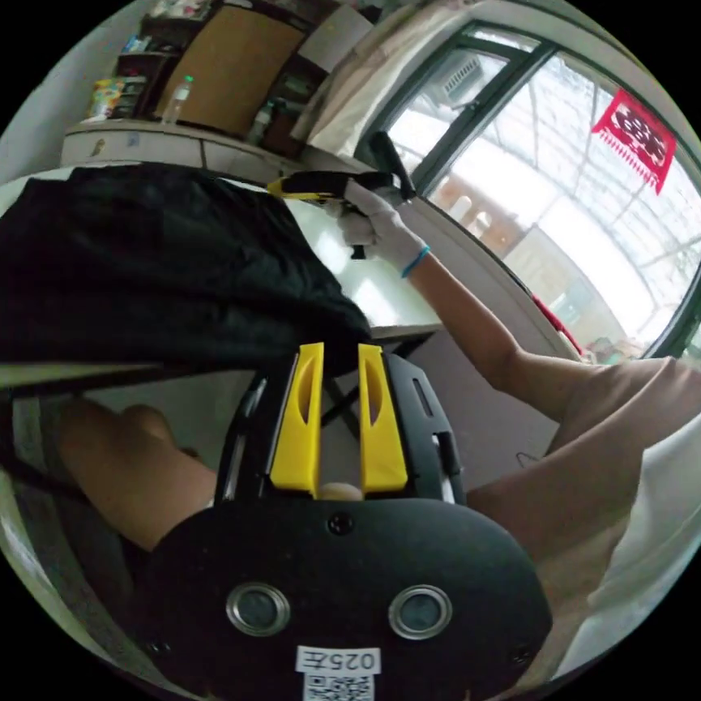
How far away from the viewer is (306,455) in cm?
6.8

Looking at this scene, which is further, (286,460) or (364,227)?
(364,227)

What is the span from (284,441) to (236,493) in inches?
0.94

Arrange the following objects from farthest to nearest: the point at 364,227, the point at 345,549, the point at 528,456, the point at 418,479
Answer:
the point at 528,456
the point at 364,227
the point at 418,479
the point at 345,549

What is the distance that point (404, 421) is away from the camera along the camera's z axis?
7.8cm

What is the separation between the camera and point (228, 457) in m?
0.066

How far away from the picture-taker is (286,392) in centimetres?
8.9

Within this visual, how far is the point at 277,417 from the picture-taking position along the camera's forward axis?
3.07 inches

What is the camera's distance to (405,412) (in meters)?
0.082

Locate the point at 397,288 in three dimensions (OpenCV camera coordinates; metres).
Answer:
(0.131, -0.173, 0.607)

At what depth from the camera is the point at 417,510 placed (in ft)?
0.157

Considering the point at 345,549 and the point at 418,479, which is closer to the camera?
the point at 345,549

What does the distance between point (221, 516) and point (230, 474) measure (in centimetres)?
1.9

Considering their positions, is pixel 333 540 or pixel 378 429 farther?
pixel 378 429

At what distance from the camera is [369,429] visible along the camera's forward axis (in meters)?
0.077

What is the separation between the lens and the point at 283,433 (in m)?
0.074

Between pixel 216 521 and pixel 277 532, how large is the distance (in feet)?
0.057

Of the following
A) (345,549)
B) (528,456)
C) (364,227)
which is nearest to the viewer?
(345,549)

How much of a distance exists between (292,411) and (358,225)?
0.257 metres

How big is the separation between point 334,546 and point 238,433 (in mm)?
51

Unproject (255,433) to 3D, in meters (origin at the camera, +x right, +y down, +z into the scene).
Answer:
(-0.033, 0.029, 0.072)

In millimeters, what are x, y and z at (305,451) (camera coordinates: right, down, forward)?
(-14, 33, 69)

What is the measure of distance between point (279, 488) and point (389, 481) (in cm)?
3.4
